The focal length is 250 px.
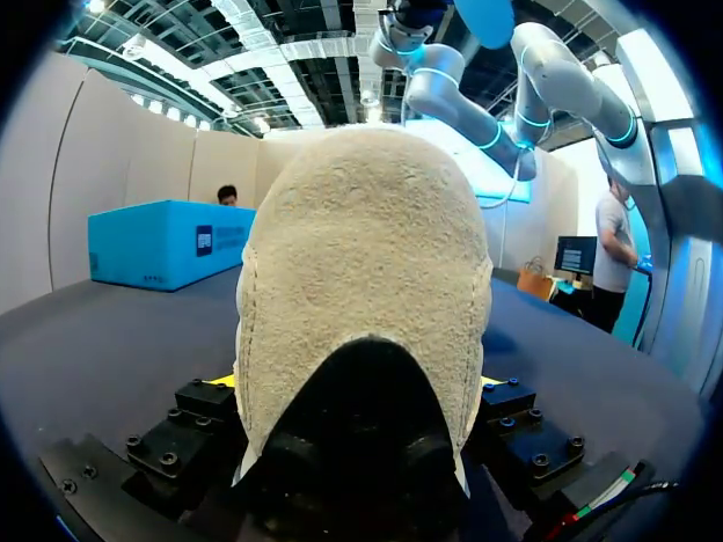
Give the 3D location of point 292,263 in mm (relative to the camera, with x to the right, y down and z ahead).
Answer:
(-17, -2, 60)

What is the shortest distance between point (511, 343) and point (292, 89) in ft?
19.745

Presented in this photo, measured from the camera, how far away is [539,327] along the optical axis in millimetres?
251

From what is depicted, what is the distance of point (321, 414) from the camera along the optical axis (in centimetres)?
4.9

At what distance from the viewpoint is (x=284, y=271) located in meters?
0.060

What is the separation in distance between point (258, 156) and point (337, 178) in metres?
2.925

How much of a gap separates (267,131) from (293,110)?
1.257 metres

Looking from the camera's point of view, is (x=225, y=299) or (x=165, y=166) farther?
(x=165, y=166)

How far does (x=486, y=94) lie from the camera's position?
4.076 metres

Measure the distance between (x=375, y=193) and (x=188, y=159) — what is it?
2587 millimetres

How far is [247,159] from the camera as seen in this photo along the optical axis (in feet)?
7.611

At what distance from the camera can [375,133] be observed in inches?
2.51

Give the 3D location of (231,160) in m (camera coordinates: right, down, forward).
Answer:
(-1.385, -1.194, 2.164)

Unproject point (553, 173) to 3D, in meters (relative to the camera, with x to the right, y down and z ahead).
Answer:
(1.988, -1.026, 1.809)

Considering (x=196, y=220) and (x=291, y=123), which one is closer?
(x=196, y=220)

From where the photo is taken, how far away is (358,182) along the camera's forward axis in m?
0.062

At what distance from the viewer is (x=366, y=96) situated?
4.749m

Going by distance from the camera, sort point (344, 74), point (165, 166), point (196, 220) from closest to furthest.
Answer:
point (196, 220) < point (165, 166) < point (344, 74)

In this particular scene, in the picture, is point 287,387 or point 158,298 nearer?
point 287,387

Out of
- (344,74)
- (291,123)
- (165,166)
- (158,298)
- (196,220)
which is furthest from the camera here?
(291,123)

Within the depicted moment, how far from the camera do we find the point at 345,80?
4284 millimetres

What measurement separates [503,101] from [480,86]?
81.2 cm

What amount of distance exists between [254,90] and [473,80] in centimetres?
516.6
